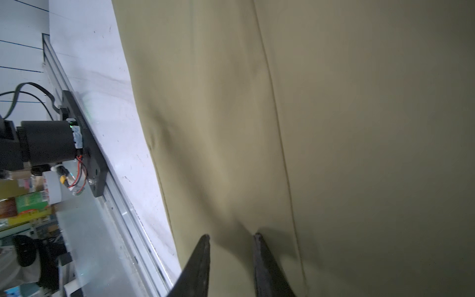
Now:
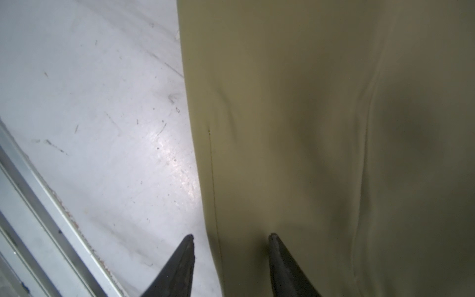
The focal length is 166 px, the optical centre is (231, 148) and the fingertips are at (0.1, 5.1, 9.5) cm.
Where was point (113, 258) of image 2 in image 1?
[158, 247]
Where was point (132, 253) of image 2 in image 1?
[164, 245]
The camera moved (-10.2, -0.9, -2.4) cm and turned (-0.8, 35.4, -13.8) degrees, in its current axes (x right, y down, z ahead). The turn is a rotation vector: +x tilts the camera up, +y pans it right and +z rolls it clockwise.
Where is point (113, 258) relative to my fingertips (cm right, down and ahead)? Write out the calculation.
Match in image 1: (158, 247)
Lens distortion: small
Corrected for the turn = (158, 247) rotated by (0.8, -35.4, 13.8) degrees = (-100, 273)
Shift in x = -100 − 113 = -213 px
Pixels from centre = -100 − 231 = -331 px
Depth = (focal length × move right − pixels from centre × move ahead) / shift = (166 × (-10.2) − (-331) × (-2.4)) / (-213) = (-1693.2 − 794.4) / (-213) = -2487.6 / (-213) = 11.7 cm
Right of the camera ≈ -8.3 cm
Down from the camera ≈ 7.3 cm
Offset = (right, down, depth) − fingertips = (-8.3, 7.3, 11.7) − (0.1, 5.1, 9.5) = (-8.4, 2.2, 2.2) cm
Is that point where the fingertips would close? no
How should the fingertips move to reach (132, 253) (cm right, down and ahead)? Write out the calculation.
Match in image 1: (164, 245)
Lens distortion: small
Corrected for the turn = (164, 245) rotated by (0.8, -35.4, 13.8) degrees = (-78, 267)
Shift in x = -78 − 132 = -210 px
Pixels from centre = -78 − 231 = -309 px
Depth = (focal length × move right − pixels from centre × move ahead) / shift = (166 × (-10.2) − (-309) × (-2.4)) / (-210) = (-1693.2 − 741.6) / (-210) = -2434.8 / (-210) = 11.6 cm
Right of the camera ≈ -6.9 cm
Down from the camera ≈ 6.9 cm
Offset = (right, down, depth) − fingertips = (-6.9, 6.9, 11.6) − (0.1, 5.1, 9.5) = (-7.0, 1.8, 2.1) cm
Is that point where the fingertips would close? no
